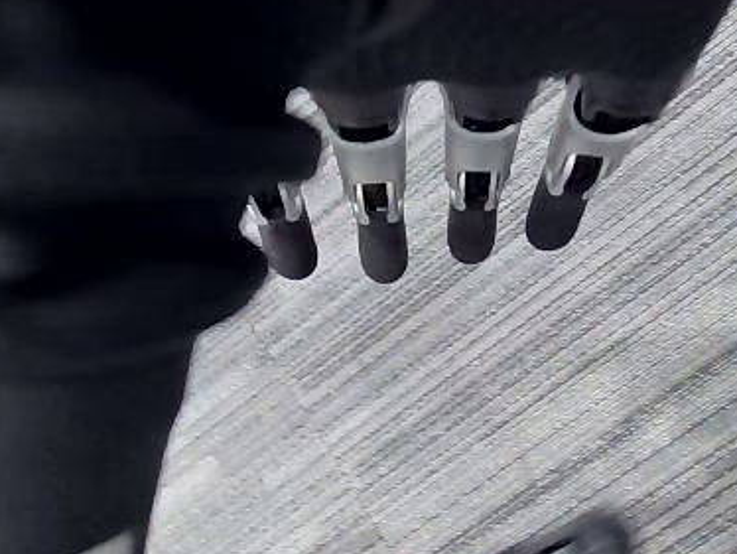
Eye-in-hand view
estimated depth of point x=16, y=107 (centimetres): 5
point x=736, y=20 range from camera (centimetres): 59
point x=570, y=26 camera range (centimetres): 8
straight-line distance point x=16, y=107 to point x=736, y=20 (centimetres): 70
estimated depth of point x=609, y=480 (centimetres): 50
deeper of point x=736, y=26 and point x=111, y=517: point x=736, y=26
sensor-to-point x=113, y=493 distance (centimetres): 7
